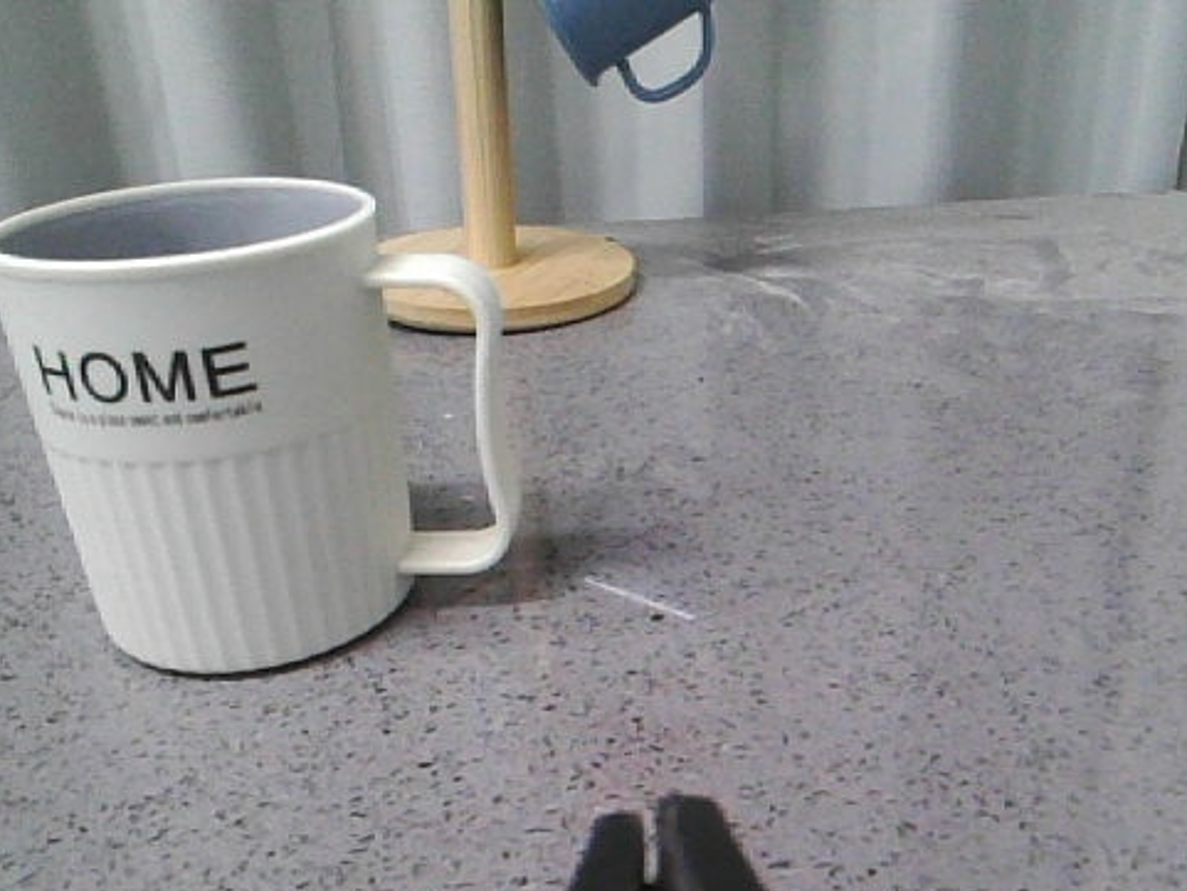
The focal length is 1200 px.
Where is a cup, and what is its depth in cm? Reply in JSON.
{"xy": [225, 423], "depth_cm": 24.4}
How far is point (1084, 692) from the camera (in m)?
0.257
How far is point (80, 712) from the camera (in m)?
0.265
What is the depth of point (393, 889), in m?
0.214
